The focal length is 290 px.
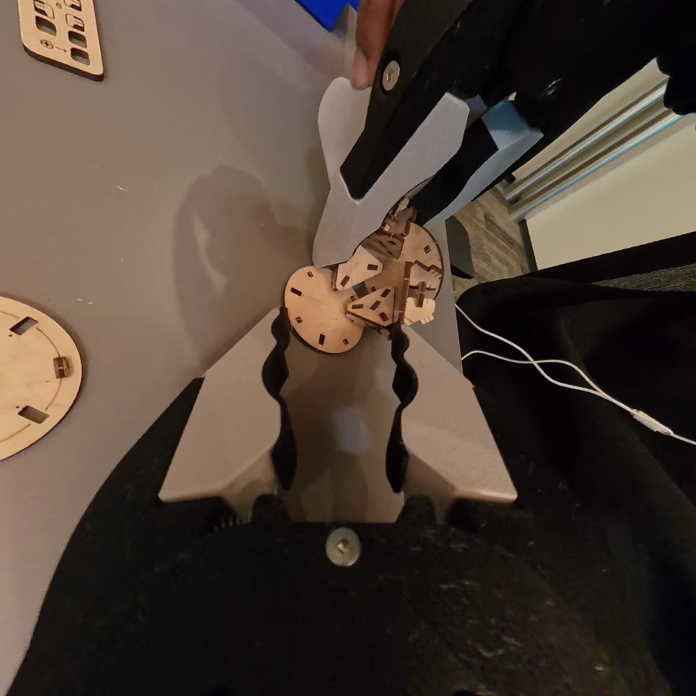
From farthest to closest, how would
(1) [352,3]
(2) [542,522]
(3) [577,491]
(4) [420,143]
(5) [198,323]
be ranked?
(1) [352,3], (3) [577,491], (5) [198,323], (4) [420,143], (2) [542,522]

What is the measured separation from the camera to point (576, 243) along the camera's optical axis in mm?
2308

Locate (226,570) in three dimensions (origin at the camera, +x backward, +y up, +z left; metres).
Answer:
(-0.047, -0.036, 0.020)

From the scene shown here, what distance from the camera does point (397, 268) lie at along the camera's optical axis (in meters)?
0.16

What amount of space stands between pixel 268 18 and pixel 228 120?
0.409 feet

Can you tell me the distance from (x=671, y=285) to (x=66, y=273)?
45.9 cm

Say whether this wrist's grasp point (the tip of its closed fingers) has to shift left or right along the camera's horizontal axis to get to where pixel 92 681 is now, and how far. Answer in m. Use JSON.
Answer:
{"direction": "left", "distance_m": 0.033}

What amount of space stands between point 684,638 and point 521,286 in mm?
265

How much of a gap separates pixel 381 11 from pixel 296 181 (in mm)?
105

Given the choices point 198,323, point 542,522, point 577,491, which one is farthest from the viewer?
point 577,491

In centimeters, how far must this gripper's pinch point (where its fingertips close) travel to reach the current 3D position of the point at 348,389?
4.1

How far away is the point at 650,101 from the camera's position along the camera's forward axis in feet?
6.60

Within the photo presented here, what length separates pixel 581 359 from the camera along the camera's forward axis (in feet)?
0.75

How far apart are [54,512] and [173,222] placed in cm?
11.7

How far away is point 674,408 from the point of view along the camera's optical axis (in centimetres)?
18.7

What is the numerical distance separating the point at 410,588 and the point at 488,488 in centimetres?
2.8

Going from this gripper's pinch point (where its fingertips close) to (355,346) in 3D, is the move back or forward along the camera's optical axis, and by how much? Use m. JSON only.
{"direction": "forward", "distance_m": 0.026}

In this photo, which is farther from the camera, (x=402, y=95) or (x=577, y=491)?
(x=577, y=491)

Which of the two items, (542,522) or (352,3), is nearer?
(542,522)

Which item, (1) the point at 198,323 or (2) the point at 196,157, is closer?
(1) the point at 198,323

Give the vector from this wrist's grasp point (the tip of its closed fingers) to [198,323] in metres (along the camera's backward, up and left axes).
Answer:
(0.025, -0.004, 0.065)

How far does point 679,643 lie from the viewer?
0.15 m

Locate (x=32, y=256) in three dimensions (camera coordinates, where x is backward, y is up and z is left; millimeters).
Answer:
(-101, 32, 110)

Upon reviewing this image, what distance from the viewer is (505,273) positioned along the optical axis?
223.5 cm

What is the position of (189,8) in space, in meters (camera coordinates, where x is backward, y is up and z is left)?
(-0.175, 0.204, 0.095)

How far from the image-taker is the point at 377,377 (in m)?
0.18

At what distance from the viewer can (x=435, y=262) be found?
0.15 metres
